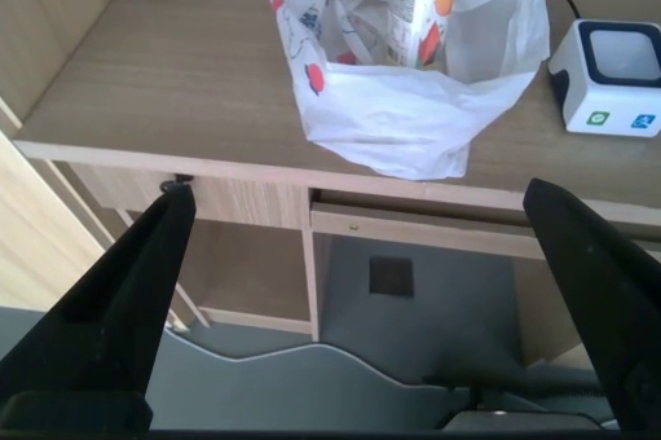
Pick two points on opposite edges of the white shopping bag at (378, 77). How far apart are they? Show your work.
Real size ≈ 23.1 cm
Opposite edges: (291, 77), (533, 77)
Apparent size = 533 − 291 = 242 px
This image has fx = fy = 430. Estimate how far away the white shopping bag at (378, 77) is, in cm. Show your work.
Distance = focal length × real size ÷ apparent size = 430 × 23.1 ÷ 242 = 41.0 cm
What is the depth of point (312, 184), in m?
0.45
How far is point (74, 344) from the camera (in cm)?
7.5
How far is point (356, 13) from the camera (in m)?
0.54
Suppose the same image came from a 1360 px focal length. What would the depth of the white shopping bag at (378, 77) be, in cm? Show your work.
Distance = focal length × real size ÷ apparent size = 1360 × 23.1 ÷ 242 = 129.8 cm
